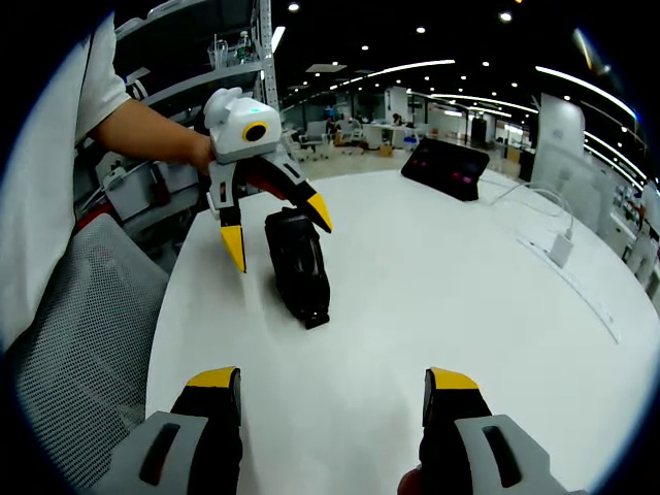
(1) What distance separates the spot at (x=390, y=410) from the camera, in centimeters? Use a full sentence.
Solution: The estimated depth of the spot at (x=390, y=410) from the camera is 12.4 centimeters.
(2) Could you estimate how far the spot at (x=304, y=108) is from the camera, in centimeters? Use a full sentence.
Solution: From the lens, the spot at (x=304, y=108) is about 449.3 centimeters away.
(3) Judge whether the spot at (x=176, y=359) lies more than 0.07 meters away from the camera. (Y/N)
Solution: Y
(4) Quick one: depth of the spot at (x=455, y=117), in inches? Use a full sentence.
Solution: The spot at (x=455, y=117) is at a depth of 159.0 inches.
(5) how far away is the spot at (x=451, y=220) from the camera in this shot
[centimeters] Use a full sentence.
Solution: The spot at (x=451, y=220) appears at a camera distance of 34.2 centimeters.
